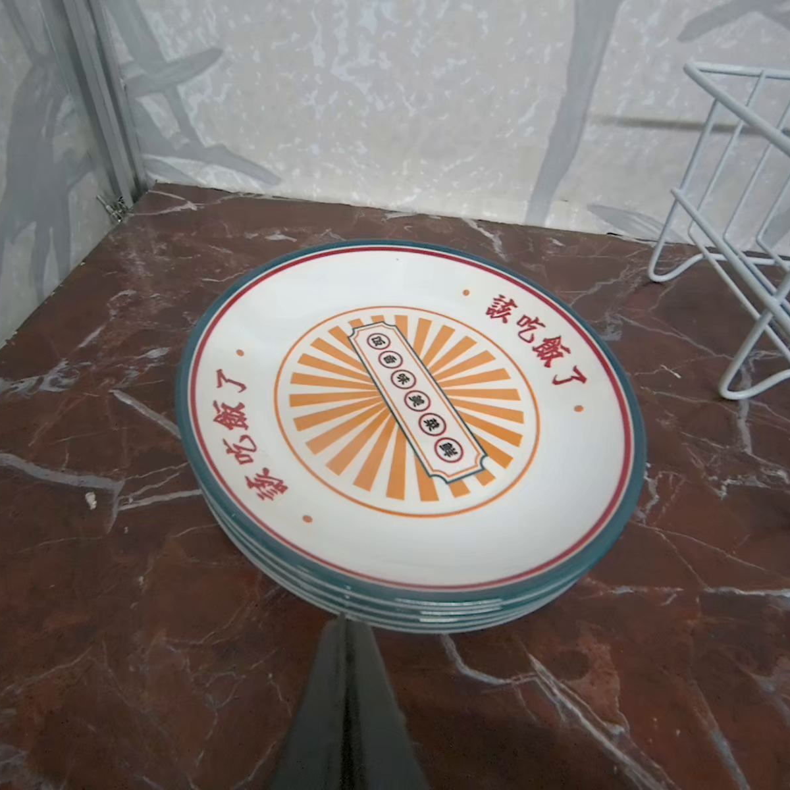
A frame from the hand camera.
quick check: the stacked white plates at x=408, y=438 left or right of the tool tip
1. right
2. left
1. right
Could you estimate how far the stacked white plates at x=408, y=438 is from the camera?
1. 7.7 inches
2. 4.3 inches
1. 7.7 inches
